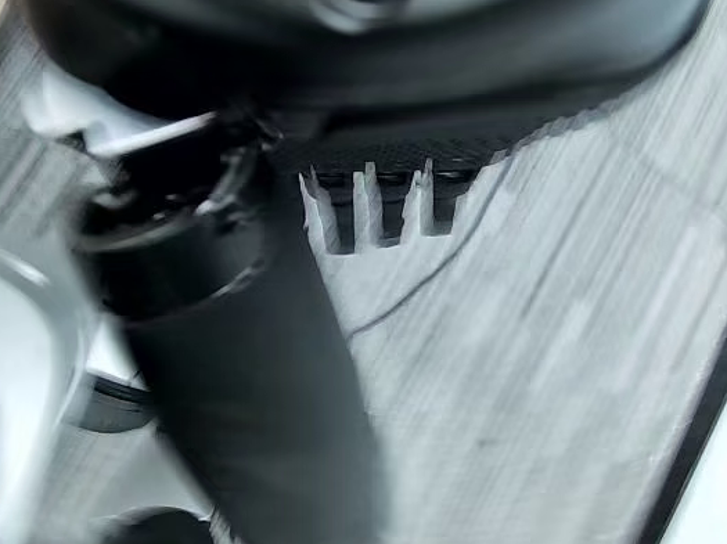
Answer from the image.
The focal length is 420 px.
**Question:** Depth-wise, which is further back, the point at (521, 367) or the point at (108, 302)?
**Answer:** point at (521, 367)

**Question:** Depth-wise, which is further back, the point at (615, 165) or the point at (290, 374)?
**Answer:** point at (615, 165)

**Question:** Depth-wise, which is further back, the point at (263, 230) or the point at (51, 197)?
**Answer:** point at (51, 197)

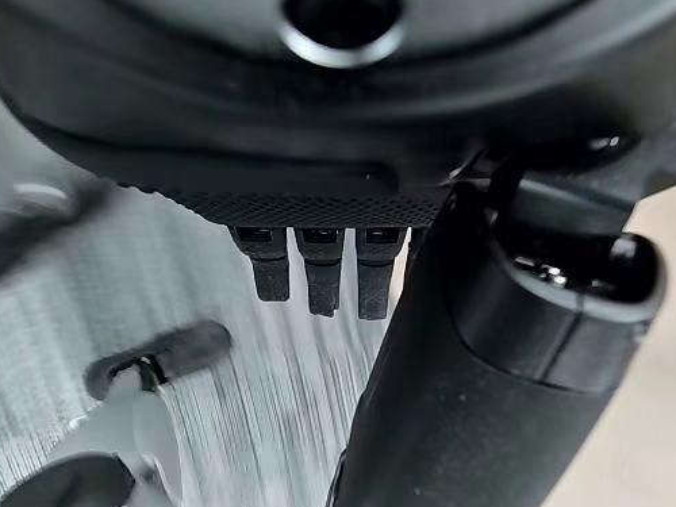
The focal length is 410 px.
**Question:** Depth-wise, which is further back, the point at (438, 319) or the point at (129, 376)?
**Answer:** point at (129, 376)

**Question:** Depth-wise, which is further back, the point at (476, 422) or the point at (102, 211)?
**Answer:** point at (102, 211)

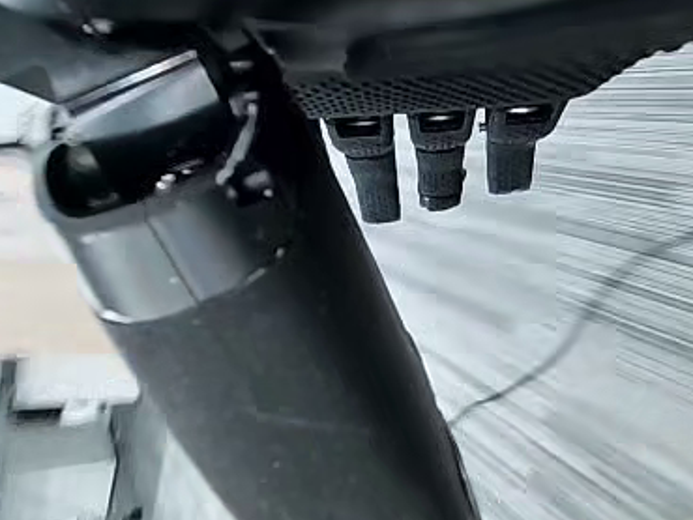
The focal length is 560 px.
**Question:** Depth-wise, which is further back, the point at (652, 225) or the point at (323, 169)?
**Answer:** point at (652, 225)

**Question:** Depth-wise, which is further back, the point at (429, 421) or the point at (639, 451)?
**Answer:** point at (639, 451)

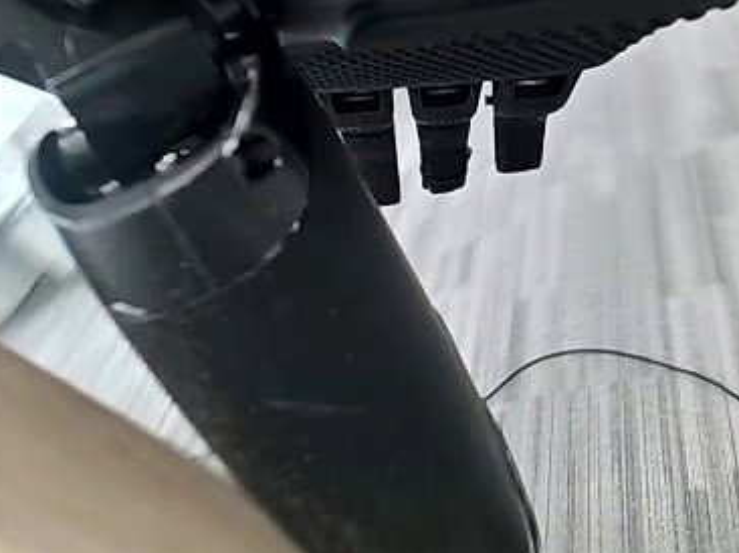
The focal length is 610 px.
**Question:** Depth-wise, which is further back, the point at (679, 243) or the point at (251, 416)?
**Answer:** point at (679, 243)

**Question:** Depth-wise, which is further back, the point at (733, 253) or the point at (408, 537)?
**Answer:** point at (733, 253)

